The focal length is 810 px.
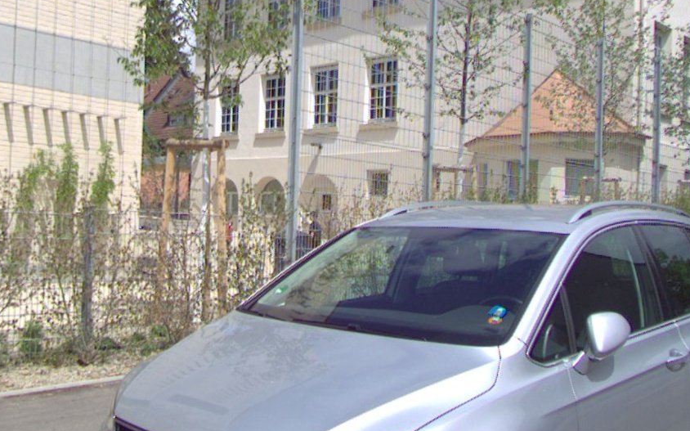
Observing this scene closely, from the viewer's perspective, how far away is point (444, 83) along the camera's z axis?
29281mm

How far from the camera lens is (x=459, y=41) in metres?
28.2

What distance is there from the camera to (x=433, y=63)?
1165 inches

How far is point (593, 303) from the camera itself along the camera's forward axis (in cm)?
445

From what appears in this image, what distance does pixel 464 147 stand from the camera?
28.0 metres

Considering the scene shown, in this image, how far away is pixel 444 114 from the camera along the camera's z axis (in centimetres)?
2932

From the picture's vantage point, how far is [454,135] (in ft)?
94.7

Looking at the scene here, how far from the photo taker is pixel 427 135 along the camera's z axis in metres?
29.7
